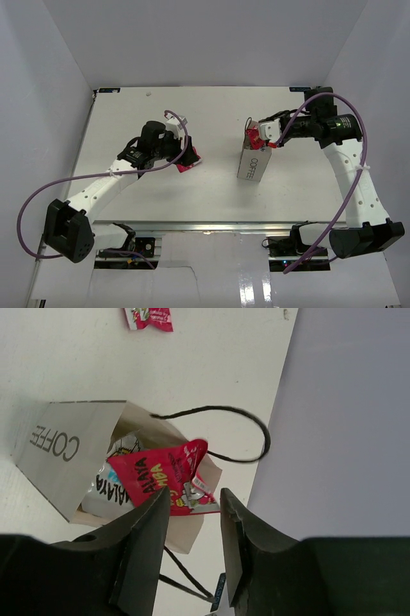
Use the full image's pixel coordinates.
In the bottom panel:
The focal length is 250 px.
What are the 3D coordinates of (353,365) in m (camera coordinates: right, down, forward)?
(0.350, -0.237, 0.586)

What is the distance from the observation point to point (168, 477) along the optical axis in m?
0.233

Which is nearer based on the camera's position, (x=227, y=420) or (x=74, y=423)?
(x=74, y=423)

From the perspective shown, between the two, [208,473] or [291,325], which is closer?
[208,473]

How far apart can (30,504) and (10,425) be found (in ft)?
0.353

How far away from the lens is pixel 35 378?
31.9 centimetres

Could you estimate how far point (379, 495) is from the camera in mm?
506

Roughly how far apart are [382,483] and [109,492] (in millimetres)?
524

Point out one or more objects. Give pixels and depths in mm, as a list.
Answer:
- silver-blue packet (114,491): 255 mm
- red snack packet (157,476): 235 mm

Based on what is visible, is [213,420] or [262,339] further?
[262,339]

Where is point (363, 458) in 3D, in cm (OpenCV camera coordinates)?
(34.3, -1.6, 53.8)

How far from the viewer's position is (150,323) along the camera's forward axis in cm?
40.2

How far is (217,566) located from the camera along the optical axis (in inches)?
26.02

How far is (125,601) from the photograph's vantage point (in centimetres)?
7.3

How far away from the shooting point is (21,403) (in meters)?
0.313

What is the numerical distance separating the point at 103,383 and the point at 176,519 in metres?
0.247

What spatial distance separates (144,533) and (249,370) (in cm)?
59.1

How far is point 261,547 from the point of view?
0.064 meters
